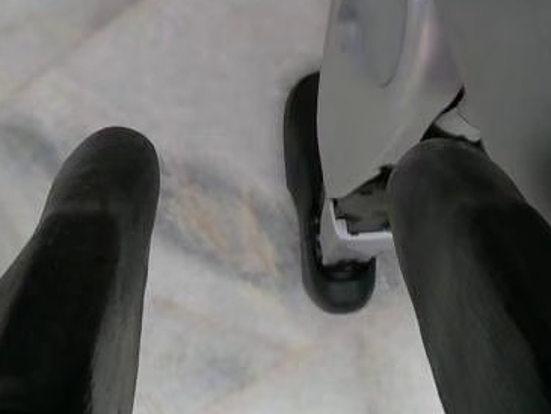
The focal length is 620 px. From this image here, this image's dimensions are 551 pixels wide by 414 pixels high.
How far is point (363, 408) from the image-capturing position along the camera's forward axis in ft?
1.87

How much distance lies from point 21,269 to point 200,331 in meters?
0.50

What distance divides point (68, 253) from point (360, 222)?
257mm

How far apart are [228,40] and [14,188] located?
0.766 ft

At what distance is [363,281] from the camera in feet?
1.74

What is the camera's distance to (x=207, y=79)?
20.97 inches

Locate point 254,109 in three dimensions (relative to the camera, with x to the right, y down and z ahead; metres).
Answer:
(-0.019, -0.085, 0.536)

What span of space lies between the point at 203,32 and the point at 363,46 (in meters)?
0.33

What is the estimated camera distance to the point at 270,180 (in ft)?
1.78

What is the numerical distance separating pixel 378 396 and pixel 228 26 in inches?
13.80

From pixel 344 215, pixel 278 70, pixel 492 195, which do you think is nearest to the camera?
pixel 492 195

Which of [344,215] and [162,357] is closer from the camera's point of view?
[344,215]

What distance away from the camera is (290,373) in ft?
1.85

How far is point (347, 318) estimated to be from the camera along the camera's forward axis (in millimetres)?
560

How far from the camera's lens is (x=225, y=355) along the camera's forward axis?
1.837 feet

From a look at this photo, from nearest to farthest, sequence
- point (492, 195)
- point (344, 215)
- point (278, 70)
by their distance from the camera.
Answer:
point (492, 195)
point (344, 215)
point (278, 70)

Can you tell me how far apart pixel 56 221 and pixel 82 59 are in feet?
1.63

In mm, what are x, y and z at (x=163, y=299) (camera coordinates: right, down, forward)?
(-100, 82, 553)

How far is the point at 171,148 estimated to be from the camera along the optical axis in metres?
0.54

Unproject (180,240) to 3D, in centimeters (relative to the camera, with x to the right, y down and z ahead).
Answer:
(-8.5, 3.0, 54.9)

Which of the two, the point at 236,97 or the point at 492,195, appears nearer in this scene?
the point at 492,195

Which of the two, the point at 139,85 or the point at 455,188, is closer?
the point at 455,188

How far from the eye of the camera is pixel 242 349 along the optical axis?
0.56 metres
